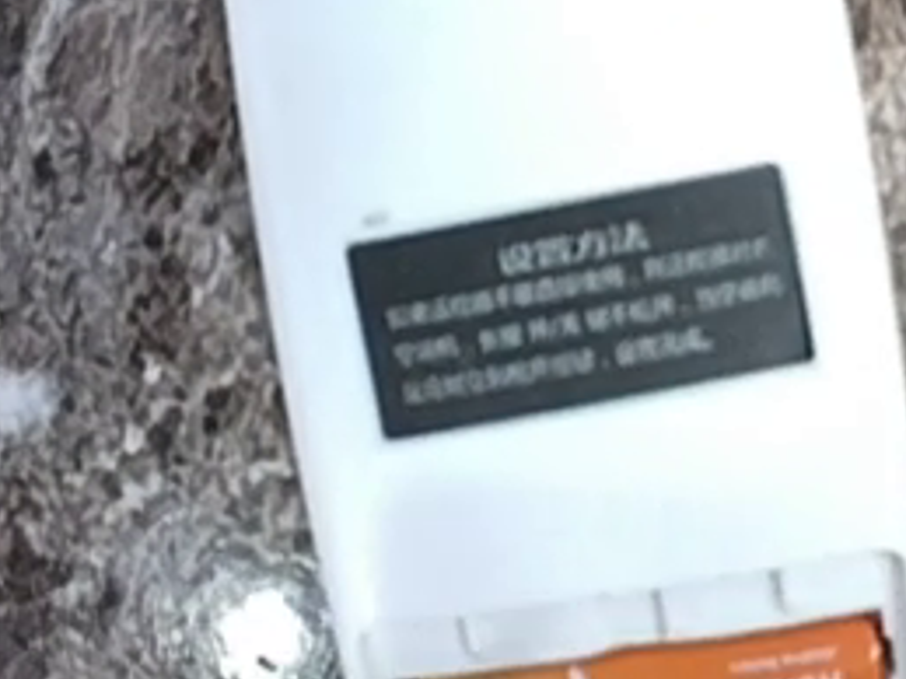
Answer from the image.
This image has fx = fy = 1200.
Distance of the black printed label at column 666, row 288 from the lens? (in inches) From the lens, the black printed label at column 666, row 288 is about 3.9 inches away.
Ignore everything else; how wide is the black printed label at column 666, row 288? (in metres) The width of the black printed label at column 666, row 288 is 0.016 metres.
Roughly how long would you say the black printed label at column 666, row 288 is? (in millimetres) Based on the photo, the length of the black printed label at column 666, row 288 is estimated at 36 millimetres.
